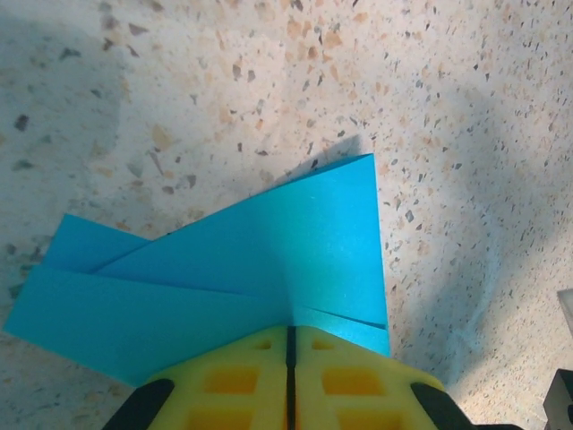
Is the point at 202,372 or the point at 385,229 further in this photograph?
the point at 385,229

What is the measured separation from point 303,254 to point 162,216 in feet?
0.11

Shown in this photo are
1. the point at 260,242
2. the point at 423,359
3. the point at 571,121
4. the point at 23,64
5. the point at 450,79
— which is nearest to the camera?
the point at 23,64

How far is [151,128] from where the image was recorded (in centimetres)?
6.1

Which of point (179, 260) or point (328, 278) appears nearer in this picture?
point (179, 260)

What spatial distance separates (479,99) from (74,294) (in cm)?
12.9

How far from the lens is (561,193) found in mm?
188

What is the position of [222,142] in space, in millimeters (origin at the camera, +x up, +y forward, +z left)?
(14, 70, 13)

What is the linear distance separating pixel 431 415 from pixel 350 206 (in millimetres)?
50

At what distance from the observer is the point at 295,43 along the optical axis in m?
0.07

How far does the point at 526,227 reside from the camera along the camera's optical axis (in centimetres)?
17.2

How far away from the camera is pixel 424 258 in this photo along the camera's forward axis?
4.88 inches

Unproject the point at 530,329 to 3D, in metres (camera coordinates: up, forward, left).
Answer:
(-0.072, 0.218, -0.154)

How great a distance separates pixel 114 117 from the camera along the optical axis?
0.189ft

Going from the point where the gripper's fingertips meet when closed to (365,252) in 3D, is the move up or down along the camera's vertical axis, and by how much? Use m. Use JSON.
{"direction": "up", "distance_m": 0.024}

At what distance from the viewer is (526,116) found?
141 mm

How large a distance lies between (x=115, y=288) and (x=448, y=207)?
110mm

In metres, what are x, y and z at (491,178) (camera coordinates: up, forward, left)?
(0.014, 0.137, -0.081)

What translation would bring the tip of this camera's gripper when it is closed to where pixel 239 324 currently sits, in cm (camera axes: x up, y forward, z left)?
(1.0, -1.5, 1.2)

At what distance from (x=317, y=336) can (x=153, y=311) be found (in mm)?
37

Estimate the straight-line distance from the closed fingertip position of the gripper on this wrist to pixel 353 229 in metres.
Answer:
0.03

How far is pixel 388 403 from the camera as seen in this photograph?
0.06 metres

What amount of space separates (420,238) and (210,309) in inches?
3.07

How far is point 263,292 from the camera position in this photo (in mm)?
80

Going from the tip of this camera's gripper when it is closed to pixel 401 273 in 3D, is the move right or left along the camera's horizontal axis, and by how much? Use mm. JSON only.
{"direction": "right", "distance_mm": 38}

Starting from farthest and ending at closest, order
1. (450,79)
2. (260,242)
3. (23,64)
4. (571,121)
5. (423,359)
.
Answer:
(571,121), (423,359), (450,79), (260,242), (23,64)
